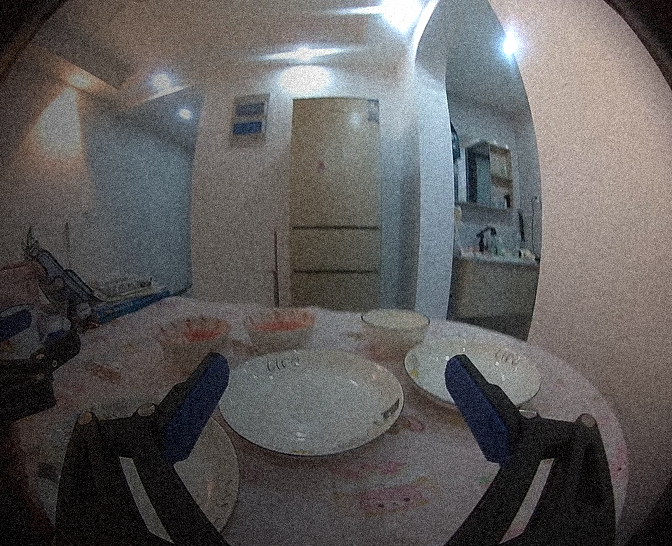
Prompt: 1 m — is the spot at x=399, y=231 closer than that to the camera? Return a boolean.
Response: False

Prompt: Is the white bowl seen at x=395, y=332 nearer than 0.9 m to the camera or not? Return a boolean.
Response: True

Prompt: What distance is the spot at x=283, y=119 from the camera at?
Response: Around 1.74 m.

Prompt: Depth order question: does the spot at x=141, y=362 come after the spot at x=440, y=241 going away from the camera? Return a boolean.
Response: False

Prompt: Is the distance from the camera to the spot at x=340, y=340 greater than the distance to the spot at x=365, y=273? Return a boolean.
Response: False

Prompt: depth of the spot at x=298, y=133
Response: Around 1.31 m.

